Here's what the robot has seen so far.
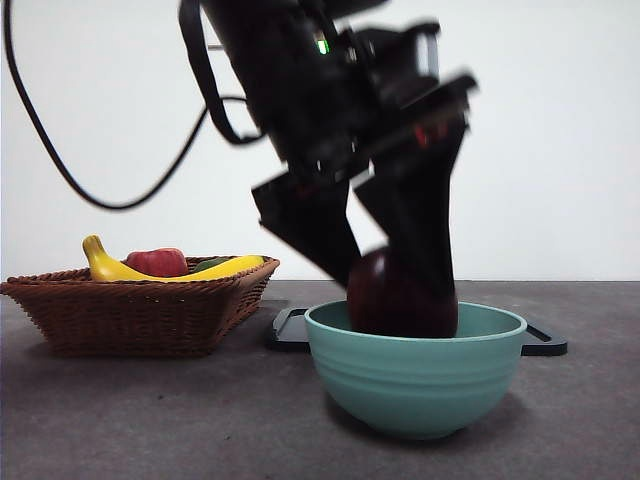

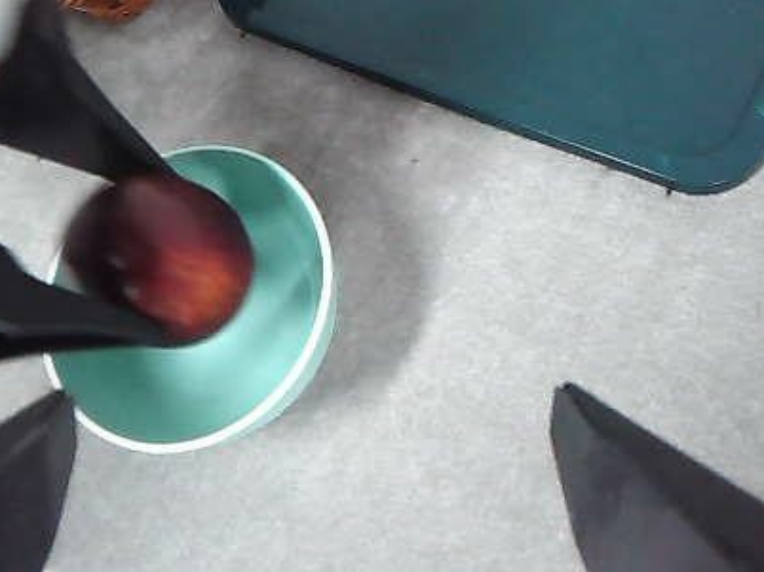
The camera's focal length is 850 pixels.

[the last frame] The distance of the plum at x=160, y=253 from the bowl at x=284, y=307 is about 9.3 centimetres.
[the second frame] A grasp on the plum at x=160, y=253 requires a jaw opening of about 6.0 centimetres.
